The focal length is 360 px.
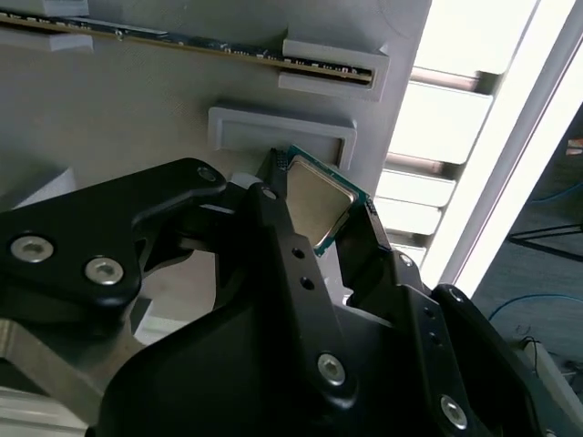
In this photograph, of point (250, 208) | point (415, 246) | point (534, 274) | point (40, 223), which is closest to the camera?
point (40, 223)

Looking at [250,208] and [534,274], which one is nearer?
[250,208]

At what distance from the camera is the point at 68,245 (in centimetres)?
6.7

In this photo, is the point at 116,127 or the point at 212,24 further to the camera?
the point at 116,127

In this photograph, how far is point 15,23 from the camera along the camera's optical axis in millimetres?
114

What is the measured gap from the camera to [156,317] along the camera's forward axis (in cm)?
21.6

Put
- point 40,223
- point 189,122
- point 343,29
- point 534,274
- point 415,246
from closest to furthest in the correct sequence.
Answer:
point 40,223, point 343,29, point 189,122, point 415,246, point 534,274

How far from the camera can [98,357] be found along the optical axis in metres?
0.061

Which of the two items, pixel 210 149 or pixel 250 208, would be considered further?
pixel 210 149

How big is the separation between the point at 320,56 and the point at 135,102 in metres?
0.081

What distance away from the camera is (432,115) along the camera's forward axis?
0.150m

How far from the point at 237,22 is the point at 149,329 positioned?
185 mm

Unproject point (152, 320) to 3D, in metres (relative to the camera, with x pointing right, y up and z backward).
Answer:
(-0.086, -0.064, -0.222)

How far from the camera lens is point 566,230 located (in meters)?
1.123

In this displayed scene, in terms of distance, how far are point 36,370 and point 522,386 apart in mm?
102

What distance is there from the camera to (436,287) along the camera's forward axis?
119 millimetres

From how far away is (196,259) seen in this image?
0.188 meters

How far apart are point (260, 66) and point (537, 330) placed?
65.49 inches

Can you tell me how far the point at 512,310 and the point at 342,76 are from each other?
1528mm

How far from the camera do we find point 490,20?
132 mm

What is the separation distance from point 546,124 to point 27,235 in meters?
0.180

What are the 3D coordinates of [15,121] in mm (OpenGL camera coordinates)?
(-119, 42, -155)

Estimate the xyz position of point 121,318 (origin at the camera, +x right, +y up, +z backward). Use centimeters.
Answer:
(-3.1, -1.8, -6.5)
